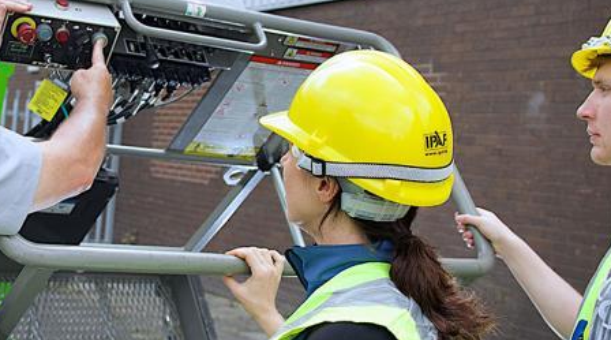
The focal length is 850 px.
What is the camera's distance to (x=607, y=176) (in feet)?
18.9

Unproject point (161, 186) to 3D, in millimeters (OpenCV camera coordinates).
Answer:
(-1734, 201, 10208)

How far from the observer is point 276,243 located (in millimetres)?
8437

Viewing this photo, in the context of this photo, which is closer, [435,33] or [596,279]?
[596,279]

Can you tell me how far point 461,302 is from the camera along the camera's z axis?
1.69 m

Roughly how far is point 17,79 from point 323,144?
1236cm

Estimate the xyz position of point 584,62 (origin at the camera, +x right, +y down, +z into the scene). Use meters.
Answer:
(0.68, -0.27, 2.21)

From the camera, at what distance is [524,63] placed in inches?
249

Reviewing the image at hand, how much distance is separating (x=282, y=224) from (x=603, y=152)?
251 inches

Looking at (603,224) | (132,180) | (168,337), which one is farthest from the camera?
(132,180)

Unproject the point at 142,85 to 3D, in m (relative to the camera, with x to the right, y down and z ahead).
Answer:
(-0.54, -0.28, 2.80)

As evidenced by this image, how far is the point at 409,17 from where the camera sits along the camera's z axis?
285 inches

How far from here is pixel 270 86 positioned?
3.09 metres

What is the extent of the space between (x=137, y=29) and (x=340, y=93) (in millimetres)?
890

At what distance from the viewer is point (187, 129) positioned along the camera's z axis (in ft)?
10.2

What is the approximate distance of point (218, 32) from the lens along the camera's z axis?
276 centimetres

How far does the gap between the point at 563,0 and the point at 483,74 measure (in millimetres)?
807

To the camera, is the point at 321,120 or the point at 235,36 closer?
the point at 321,120

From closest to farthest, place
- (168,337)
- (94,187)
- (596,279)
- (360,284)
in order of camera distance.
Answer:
(360,284) < (596,279) < (94,187) < (168,337)

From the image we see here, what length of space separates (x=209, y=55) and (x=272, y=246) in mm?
5568

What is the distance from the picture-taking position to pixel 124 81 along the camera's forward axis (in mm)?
2774

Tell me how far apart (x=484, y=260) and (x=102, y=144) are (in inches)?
48.1

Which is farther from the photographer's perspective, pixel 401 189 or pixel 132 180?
pixel 132 180
